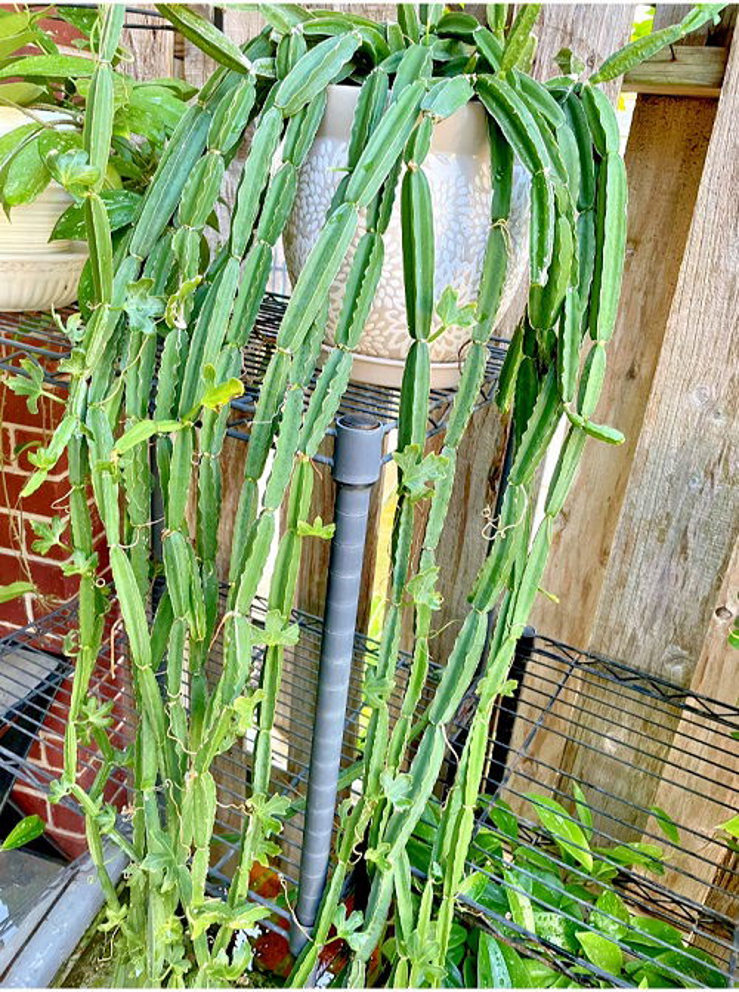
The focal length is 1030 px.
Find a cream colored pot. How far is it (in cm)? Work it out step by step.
Pixel: (450, 234)
Opposite edges: (358, 89), (399, 382)
Span in the image = √((399 - 358)² + (382 - 89)²) = 296 px
Physical span ≈ 23.7 cm
Distance from the camera = focal length × physical span / span in the image = 1030 × 23.7 / 296 = 82.5 cm
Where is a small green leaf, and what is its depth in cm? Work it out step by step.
Pixel: (113, 207)
Opposite edges: (49, 238), (139, 197)
Span in the image = √((139 - 49)² + (238 - 197)²) = 99 px
Physical span ≈ 8.7 cm
Distance from the camera = focal length × physical span / span in the image = 1030 × 8.7 / 99 = 90.5 cm
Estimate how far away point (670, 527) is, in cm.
122.2
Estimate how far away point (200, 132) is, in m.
0.794
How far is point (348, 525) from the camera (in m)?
0.799
